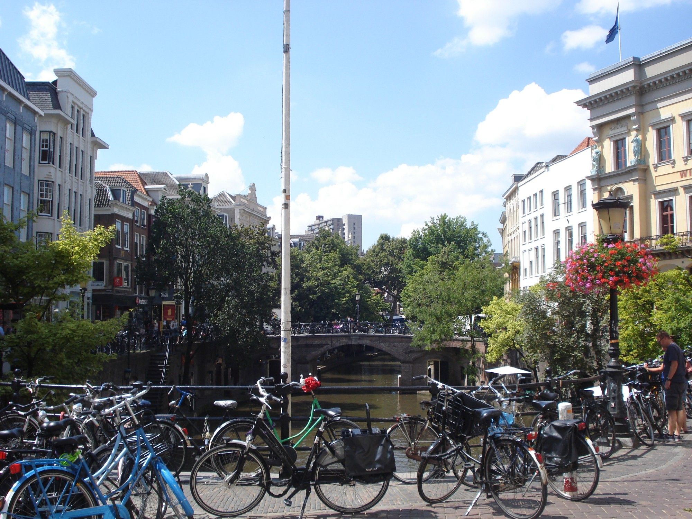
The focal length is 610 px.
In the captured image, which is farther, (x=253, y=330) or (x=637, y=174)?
(x=253, y=330)

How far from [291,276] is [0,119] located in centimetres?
3822

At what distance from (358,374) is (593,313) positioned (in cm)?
4800

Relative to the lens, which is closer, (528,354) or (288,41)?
(288,41)

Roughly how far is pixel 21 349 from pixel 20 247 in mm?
2841

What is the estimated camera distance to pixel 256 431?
21.8 feet

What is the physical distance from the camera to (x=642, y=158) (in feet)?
116

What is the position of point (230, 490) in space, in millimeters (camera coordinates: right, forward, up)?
(-1214, 6395, -2427)

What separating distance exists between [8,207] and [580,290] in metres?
27.3

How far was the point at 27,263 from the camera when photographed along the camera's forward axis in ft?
49.5

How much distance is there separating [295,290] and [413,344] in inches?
760

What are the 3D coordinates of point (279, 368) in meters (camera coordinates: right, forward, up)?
(-6.40, 58.41, -10.49)

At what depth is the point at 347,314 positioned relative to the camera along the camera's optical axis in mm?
68938

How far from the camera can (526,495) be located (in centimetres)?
616

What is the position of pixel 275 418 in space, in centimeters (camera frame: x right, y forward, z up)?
(-83, 716, -187)

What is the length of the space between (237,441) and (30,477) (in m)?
2.11

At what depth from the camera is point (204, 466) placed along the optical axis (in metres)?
6.39

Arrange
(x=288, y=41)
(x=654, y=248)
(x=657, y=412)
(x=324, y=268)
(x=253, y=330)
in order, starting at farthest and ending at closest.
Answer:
1. (x=324, y=268)
2. (x=253, y=330)
3. (x=654, y=248)
4. (x=288, y=41)
5. (x=657, y=412)

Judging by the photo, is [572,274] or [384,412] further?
[384,412]

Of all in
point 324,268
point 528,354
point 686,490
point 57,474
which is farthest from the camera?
point 324,268

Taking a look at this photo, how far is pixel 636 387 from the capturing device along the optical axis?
33.9ft

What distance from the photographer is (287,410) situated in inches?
332

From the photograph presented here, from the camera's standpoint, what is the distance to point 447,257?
6166cm
